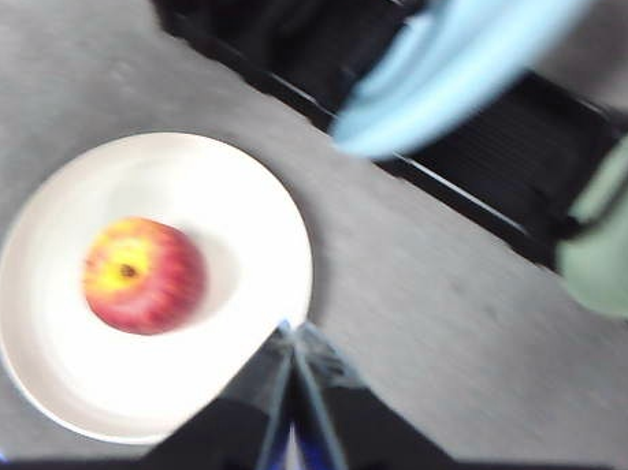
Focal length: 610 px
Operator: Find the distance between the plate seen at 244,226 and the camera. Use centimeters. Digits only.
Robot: 40.8
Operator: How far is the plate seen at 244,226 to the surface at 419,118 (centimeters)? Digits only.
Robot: 16.4
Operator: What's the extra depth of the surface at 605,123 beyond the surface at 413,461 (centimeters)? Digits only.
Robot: 32.7
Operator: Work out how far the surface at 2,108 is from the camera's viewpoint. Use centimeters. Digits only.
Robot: 45.1
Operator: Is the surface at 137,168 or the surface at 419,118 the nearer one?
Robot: surface at 419,118
